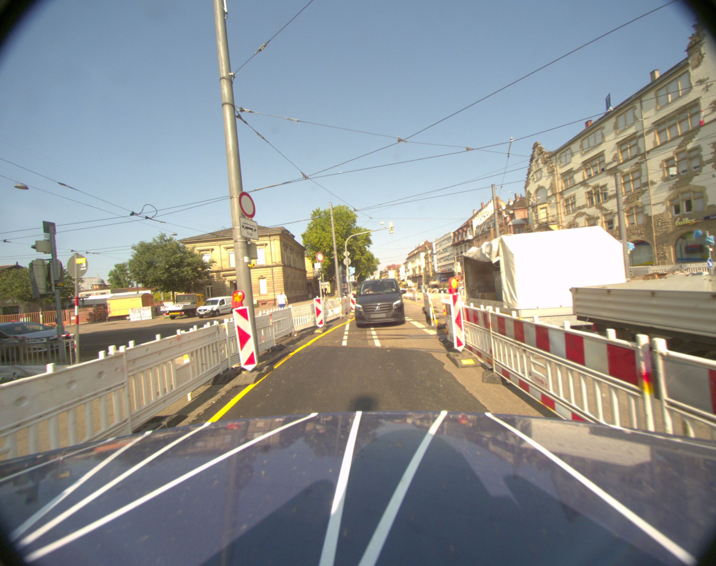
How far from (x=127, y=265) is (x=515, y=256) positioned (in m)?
33.0

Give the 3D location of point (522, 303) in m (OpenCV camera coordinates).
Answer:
(3.39, 0.37, 5.22)

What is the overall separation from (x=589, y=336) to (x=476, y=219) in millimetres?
67893

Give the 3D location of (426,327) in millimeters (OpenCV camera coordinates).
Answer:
(2490, 1536, 9337)

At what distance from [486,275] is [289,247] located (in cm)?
3282

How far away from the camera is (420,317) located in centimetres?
1181

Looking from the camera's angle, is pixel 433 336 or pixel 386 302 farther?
pixel 386 302

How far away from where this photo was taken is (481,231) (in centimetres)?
6046

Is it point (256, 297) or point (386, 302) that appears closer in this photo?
point (386, 302)

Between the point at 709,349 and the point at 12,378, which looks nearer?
the point at 709,349

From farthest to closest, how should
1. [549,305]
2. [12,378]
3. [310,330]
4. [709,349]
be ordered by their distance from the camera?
[310,330]
[12,378]
[549,305]
[709,349]

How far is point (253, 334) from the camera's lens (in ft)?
17.5

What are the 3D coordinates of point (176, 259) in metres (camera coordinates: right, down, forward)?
(-18.72, -2.65, 25.73)

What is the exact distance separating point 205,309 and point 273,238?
13.7 meters

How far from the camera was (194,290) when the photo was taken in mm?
28949

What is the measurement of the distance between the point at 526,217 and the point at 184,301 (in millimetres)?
57670

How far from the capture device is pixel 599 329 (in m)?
3.27

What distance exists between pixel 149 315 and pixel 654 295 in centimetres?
3661

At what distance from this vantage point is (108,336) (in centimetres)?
1566

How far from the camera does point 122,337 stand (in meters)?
14.8

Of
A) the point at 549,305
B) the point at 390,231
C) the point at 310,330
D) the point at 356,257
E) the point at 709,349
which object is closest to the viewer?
the point at 709,349

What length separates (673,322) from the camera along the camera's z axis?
8.20 feet

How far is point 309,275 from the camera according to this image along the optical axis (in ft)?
186
